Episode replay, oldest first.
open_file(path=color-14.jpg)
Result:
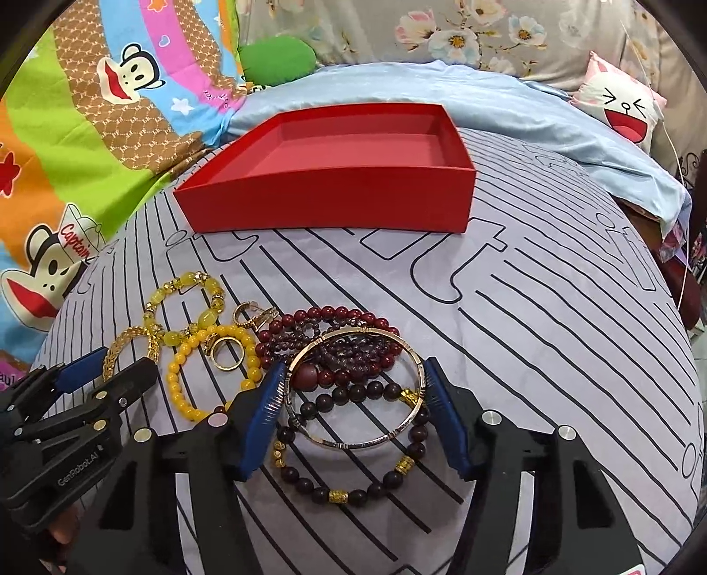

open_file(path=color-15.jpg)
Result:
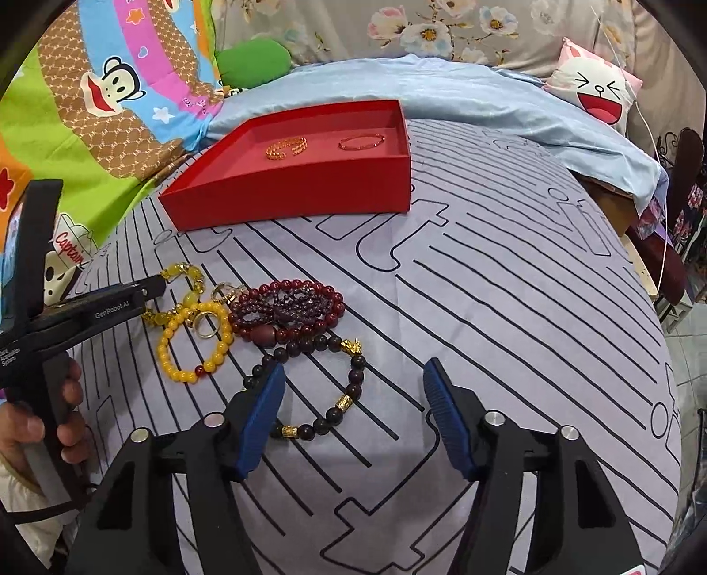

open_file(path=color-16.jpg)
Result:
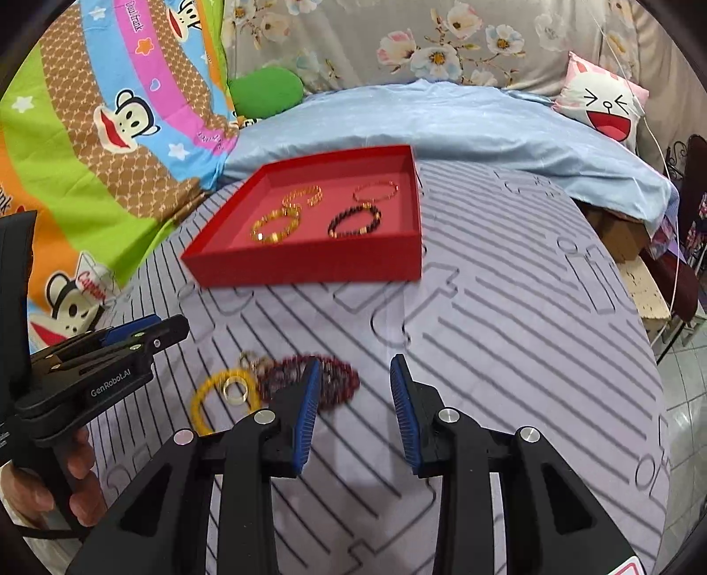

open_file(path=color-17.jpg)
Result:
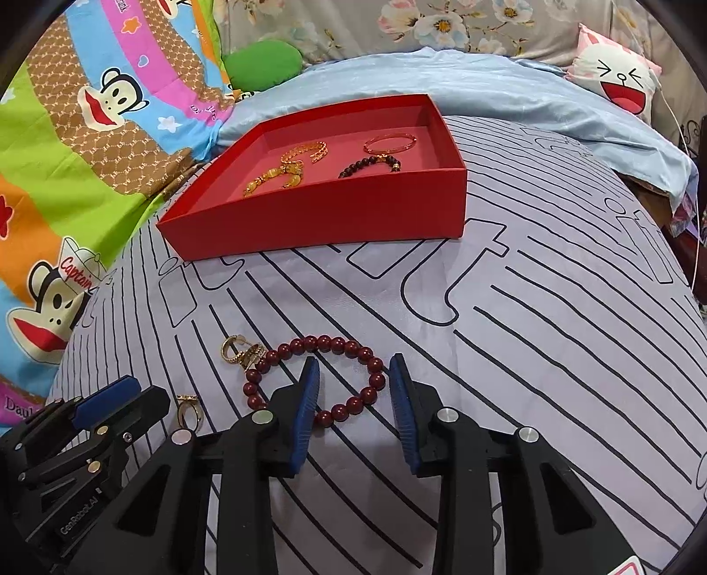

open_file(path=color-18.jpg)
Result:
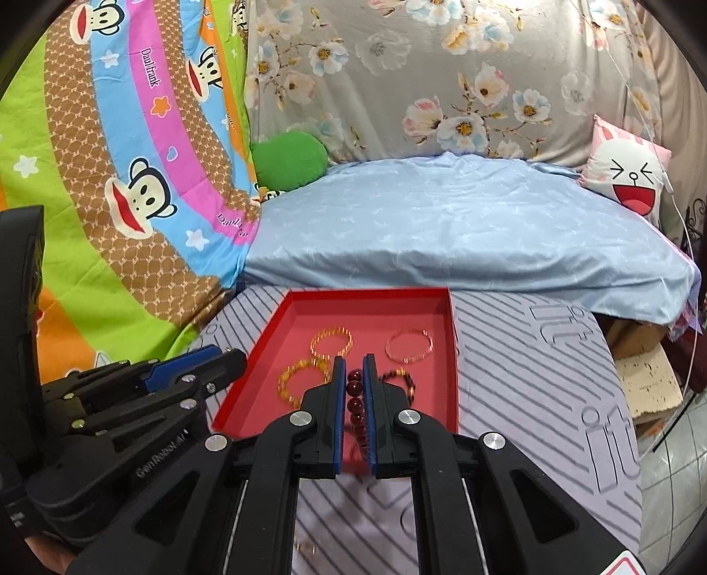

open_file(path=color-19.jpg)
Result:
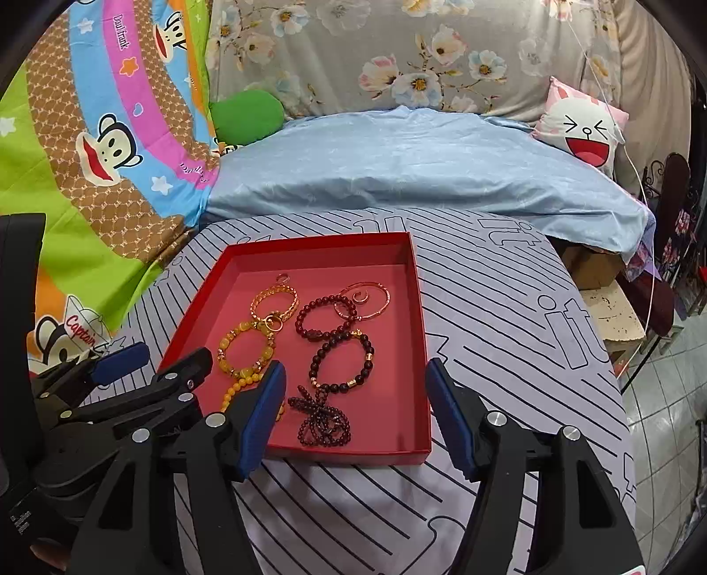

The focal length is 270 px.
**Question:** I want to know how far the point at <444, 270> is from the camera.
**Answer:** 32.9 cm

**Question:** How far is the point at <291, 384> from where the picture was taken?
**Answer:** 24.3 cm

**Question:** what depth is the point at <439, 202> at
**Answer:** 49.7 cm

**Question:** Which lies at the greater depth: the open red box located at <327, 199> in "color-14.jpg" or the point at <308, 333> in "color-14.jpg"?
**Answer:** the open red box located at <327, 199> in "color-14.jpg"

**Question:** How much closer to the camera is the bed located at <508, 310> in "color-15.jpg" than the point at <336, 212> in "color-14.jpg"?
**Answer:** 3.9 cm

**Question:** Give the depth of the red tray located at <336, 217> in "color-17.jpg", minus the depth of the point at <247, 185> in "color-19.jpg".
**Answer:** -37.9 cm

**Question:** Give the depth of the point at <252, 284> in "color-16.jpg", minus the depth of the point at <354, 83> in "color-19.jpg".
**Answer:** -66.7 cm

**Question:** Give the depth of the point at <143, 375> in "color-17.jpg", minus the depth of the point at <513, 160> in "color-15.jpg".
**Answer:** -11.6 cm

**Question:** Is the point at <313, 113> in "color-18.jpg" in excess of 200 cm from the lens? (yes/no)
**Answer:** no

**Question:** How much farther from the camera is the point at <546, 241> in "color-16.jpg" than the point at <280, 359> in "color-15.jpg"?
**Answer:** 9.0 cm

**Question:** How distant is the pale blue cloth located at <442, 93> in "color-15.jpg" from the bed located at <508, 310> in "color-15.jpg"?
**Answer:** 50.5 cm

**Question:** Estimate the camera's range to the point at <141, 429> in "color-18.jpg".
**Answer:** 6.1 cm

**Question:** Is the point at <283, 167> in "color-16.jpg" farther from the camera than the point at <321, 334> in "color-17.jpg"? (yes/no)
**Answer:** yes

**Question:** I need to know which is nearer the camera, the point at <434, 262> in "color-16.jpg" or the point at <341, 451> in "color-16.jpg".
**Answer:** the point at <341, 451> in "color-16.jpg"

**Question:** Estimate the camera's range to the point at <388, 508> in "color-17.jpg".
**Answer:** 8.9 cm

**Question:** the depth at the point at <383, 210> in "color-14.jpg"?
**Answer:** 17.9 cm

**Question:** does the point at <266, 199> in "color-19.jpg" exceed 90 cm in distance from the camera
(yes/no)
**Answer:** no

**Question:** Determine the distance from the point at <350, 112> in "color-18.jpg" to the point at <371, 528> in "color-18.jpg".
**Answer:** 127.7 cm

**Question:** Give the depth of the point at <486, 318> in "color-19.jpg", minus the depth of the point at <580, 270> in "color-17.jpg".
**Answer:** 13.7 cm

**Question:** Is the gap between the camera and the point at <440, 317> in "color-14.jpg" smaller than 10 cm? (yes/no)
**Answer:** no

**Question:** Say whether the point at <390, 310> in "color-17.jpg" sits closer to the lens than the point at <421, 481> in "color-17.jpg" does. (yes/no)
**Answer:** no

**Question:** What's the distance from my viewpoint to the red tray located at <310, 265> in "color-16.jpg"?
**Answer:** 23.2 cm

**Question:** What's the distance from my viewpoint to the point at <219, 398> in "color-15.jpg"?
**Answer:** 13.8 cm

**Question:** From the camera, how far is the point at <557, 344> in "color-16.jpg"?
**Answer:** 16.3 cm

